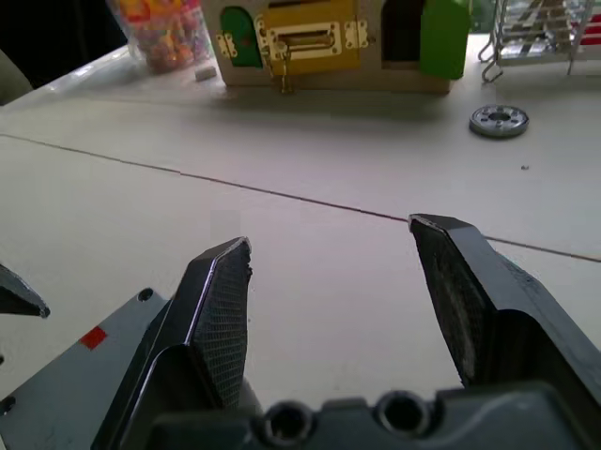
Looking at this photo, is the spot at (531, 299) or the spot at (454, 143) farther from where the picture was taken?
The spot at (454, 143)
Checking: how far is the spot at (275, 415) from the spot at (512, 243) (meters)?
Roughly 0.217 metres
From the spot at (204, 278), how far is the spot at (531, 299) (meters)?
Roughly 0.061 metres
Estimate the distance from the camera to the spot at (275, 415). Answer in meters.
Roughly 0.060 metres
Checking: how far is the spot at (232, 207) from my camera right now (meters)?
Roughly 0.303 metres
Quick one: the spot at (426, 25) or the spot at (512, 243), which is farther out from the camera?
The spot at (426, 25)
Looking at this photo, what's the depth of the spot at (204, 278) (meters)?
Roughly 0.075 metres
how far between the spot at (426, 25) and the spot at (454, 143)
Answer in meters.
Roughly 0.121 metres
